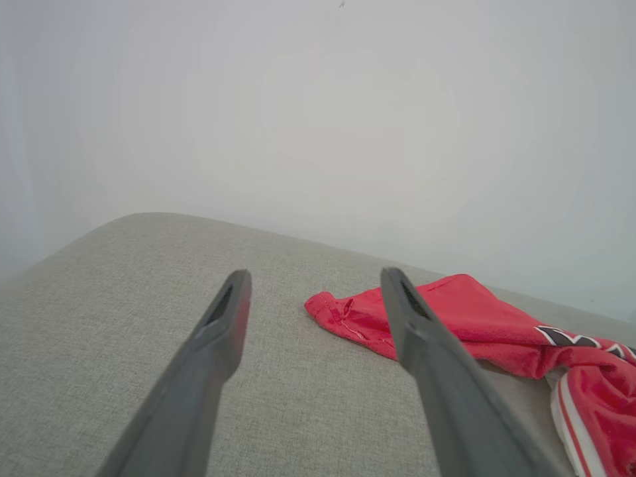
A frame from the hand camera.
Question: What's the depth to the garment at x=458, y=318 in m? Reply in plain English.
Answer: Around 0.319 m.

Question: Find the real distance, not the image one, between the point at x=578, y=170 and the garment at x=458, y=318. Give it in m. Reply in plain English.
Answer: They're about 0.464 m apart.

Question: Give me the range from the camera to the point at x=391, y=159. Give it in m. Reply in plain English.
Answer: Approximately 0.568 m.

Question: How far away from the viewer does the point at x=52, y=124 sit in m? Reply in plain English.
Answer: The depth is 0.553 m.

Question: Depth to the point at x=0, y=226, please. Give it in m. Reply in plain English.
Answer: Around 0.631 m.

